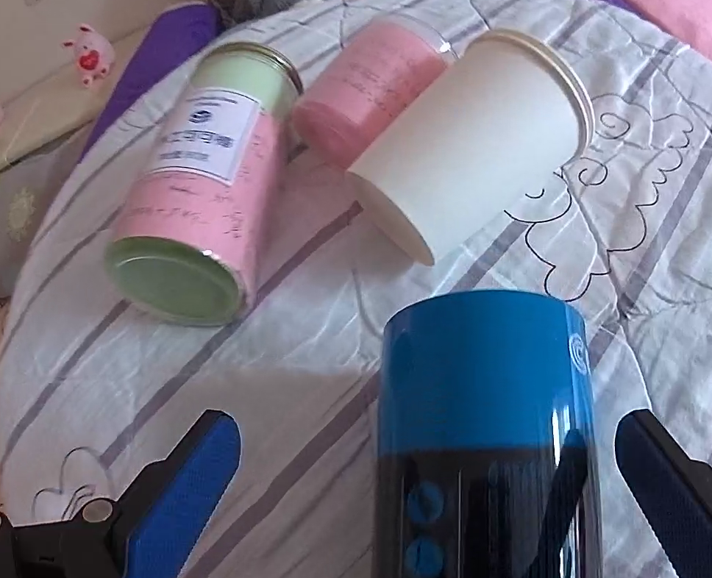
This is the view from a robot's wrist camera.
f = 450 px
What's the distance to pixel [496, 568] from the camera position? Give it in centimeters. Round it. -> Pixel [496, 568] lies at roughly 8 cm from the camera.
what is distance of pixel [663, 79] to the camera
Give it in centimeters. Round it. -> Looking through the camera, pixel [663, 79] is about 23 cm away.
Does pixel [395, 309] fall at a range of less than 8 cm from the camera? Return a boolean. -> False
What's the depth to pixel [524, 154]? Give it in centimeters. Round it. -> The estimated depth of pixel [524, 154] from the camera is 16 cm.
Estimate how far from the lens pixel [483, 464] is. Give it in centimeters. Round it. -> Pixel [483, 464] is at a depth of 10 cm.
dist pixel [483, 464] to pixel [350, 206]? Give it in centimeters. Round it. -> The distance from pixel [483, 464] to pixel [350, 206] is 15 cm.
